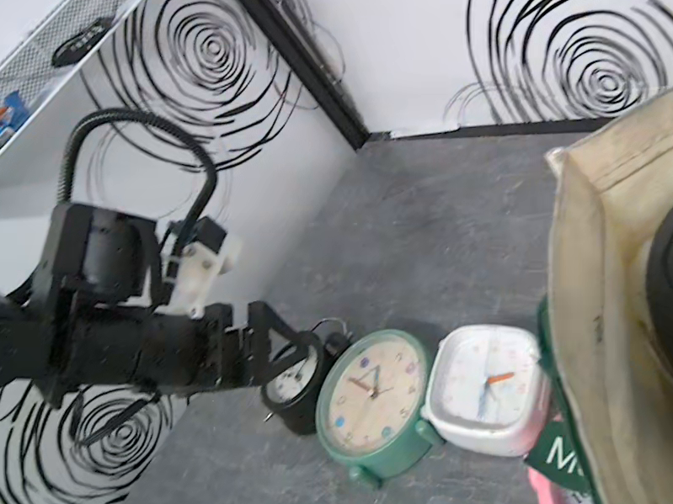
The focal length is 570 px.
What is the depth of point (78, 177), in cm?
70.1
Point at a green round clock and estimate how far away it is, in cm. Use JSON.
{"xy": [374, 430], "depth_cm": 49.7}
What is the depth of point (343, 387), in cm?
55.2
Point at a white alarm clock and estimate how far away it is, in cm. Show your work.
Location: (487, 402)
Edge pixels: (477, 451), (503, 325)
Apparent size = sqrt((503 - 477)**2 + (451 - 325)**2) = 129 px
True size ~ 9.7 cm
Depth = focal length * true size / apparent size = 570 * 9.7 / 129 = 42.9 cm
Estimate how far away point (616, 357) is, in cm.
23.3
